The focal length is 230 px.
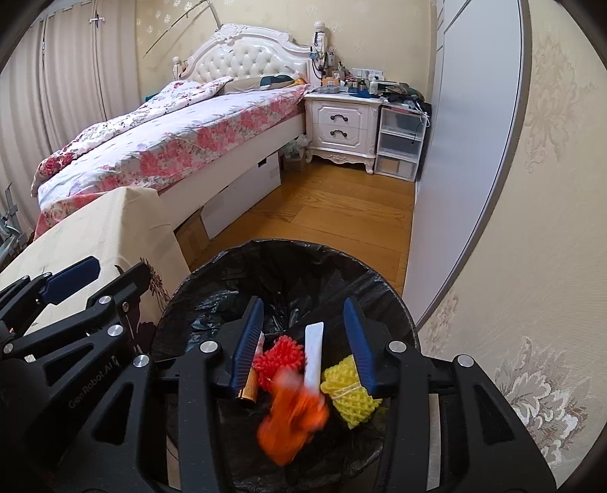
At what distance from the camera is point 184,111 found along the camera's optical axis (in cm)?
107.4

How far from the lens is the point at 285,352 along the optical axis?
0.753 feet

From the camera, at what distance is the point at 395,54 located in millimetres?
1273

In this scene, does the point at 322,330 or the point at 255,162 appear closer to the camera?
the point at 322,330

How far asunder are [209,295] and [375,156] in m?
1.588

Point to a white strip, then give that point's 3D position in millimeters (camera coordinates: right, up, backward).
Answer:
(313, 351), at (10, -114, -232)

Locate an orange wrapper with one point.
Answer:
[292, 421]

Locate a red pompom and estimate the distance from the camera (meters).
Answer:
(279, 358), 0.227 meters

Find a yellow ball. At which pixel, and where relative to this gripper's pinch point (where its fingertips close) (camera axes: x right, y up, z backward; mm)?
(351, 391), offset (44, -104, -61)

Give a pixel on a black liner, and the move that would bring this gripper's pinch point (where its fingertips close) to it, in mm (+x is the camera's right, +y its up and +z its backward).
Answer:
[288, 258], offset (-21, 19, -166)

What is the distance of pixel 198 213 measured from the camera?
100.4 centimetres

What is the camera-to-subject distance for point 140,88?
78.75 inches

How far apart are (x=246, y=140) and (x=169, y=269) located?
2.854 ft

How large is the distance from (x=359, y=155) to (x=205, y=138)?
3.657 feet

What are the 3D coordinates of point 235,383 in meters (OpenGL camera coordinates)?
(-0.022, -0.044, -0.063)

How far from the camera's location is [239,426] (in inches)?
7.29

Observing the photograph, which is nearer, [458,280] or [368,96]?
[458,280]

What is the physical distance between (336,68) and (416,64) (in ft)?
2.170

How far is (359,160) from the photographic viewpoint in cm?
160.1

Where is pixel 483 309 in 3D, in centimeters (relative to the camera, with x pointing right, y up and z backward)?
(20.2, -7.3, -20.0)

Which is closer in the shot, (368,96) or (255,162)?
(255,162)

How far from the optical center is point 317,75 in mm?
1559
